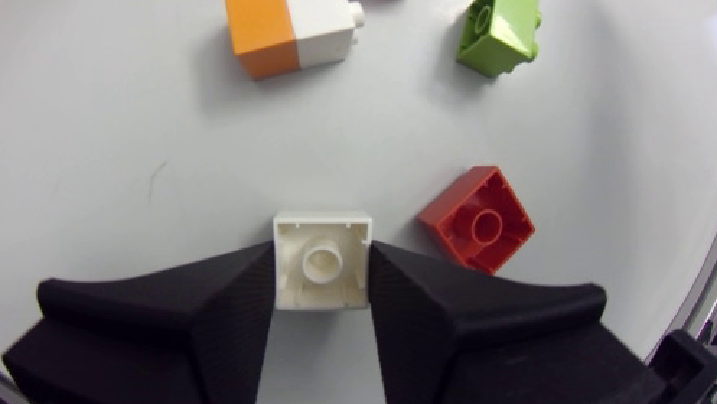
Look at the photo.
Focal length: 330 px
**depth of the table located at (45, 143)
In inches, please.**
Approx. 4.2 in.

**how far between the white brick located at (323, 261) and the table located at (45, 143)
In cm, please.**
Approx. 15.1 cm.

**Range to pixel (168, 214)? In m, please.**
Approx. 0.118 m.

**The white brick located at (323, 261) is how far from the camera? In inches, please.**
Approx. 4.2 in.

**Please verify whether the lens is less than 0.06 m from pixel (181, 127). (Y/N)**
N.

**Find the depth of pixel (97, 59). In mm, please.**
Approx. 105 mm.

